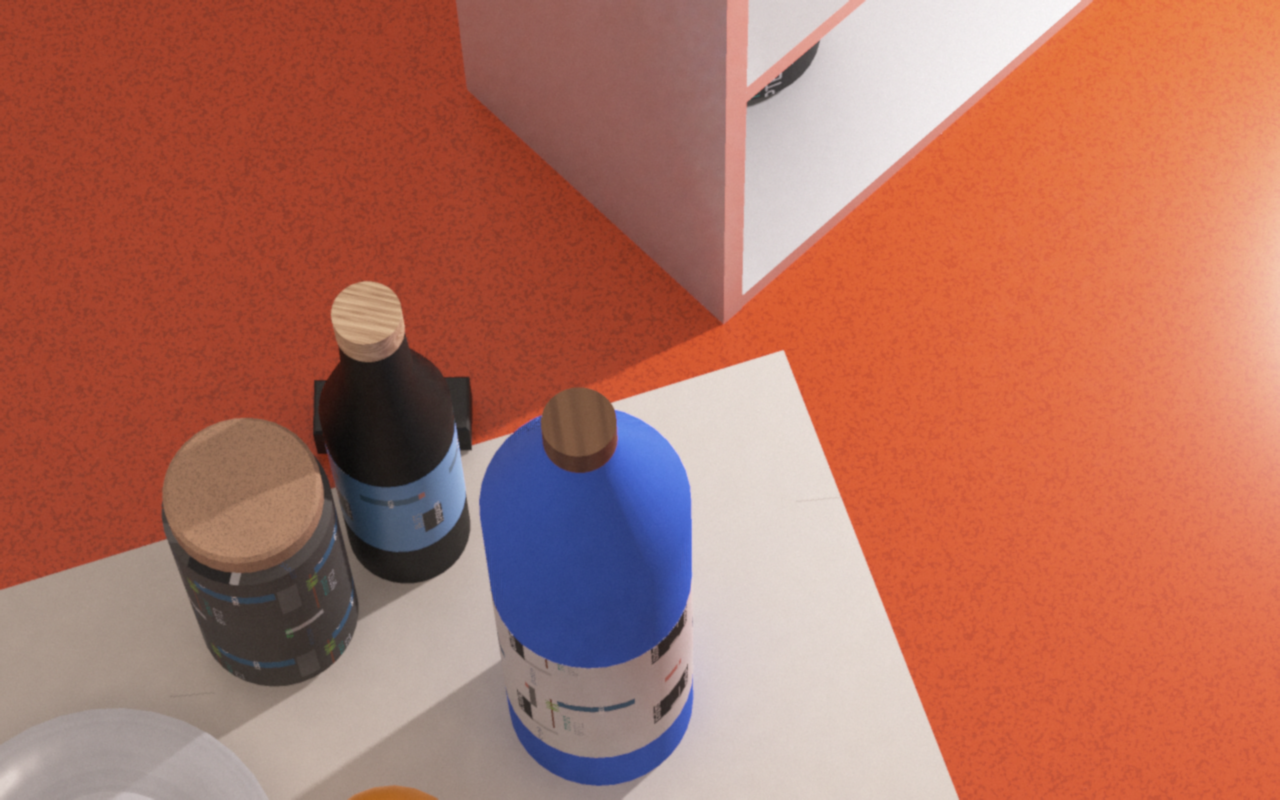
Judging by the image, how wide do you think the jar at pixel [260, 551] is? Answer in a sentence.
The jar at pixel [260, 551] is roughly 0.07 metres across.
